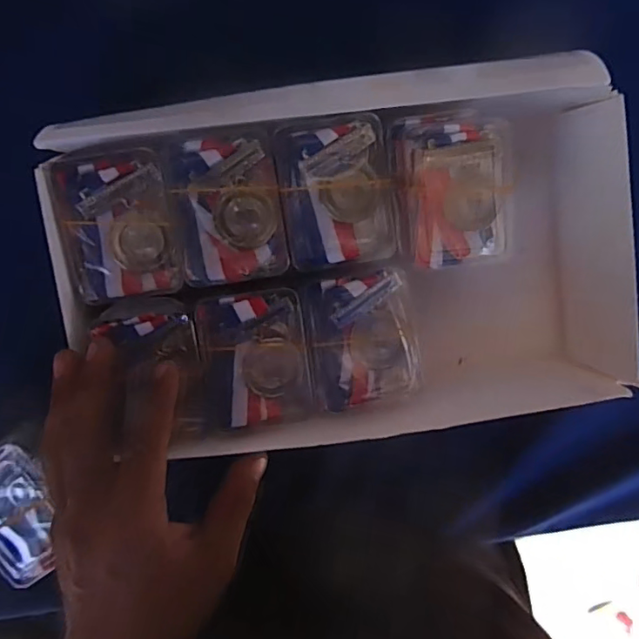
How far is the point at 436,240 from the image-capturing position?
284mm

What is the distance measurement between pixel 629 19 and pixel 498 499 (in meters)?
0.358

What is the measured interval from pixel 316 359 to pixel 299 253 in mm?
60

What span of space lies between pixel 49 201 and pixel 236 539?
20.1cm

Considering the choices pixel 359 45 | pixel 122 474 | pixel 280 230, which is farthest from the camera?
pixel 359 45

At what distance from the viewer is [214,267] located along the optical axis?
0.923ft

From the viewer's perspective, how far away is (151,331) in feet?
0.929

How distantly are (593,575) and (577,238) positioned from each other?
1.659 metres

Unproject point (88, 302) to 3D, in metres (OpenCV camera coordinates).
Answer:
(-0.124, -0.010, 0.281)

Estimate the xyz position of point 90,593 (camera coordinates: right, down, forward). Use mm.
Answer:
(-105, 124, 251)

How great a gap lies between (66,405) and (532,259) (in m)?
0.292

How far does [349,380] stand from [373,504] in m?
0.166

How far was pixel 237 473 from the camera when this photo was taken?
293mm

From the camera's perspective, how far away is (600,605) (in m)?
1.614

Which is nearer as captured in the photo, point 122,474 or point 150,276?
point 122,474

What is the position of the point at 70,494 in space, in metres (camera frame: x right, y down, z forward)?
(-0.118, 0.081, 0.256)

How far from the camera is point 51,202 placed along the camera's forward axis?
26.6 centimetres

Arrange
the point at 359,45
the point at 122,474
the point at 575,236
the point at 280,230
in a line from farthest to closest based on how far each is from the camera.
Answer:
the point at 359,45 > the point at 575,236 > the point at 280,230 > the point at 122,474

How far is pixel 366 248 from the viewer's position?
0.935 ft

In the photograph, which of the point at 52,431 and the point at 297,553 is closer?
the point at 52,431

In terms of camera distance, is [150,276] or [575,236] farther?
[575,236]

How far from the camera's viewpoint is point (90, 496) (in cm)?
25.4

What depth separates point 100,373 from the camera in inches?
10.62
